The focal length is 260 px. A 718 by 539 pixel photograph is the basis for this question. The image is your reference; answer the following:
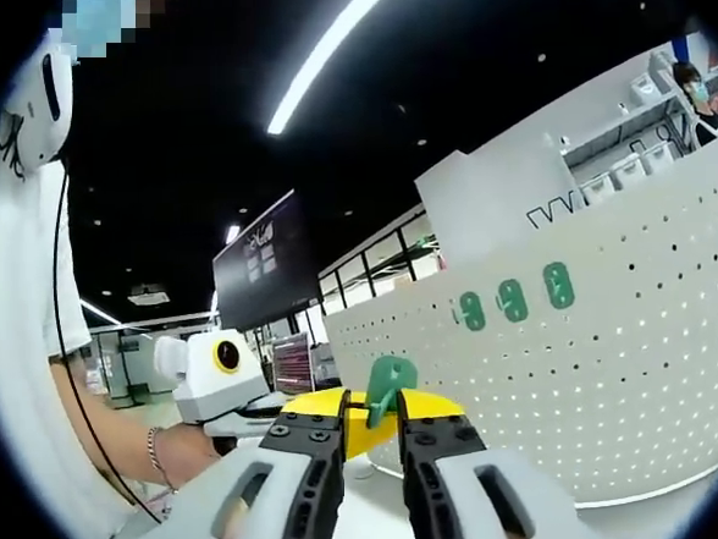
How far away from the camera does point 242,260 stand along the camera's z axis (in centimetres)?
88.9

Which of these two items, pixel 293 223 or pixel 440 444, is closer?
pixel 440 444

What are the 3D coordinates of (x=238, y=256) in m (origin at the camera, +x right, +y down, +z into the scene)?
(-0.455, -0.050, 0.904)

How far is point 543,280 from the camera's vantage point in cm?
20.0

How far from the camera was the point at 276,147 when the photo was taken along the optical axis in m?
2.240

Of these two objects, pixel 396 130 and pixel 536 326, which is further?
pixel 396 130

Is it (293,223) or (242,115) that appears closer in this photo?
(293,223)

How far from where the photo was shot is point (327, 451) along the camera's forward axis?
0.182ft

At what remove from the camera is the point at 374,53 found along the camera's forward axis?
4.977ft

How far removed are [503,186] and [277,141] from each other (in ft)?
7.703

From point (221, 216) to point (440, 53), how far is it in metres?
3.039

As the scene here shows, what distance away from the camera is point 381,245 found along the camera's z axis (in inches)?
180.66

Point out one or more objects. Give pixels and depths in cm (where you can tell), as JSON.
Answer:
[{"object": "bracelet", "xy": [153, 449]}, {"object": "green hook", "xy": [385, 384], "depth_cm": 12.4}]

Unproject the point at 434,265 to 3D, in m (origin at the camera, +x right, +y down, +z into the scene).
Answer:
(1.134, -0.055, 3.800)

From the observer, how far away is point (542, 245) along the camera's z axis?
19.8 cm

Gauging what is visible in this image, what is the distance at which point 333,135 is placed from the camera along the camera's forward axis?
2347 mm

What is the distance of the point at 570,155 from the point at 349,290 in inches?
182.31

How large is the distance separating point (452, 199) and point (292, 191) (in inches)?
96.26
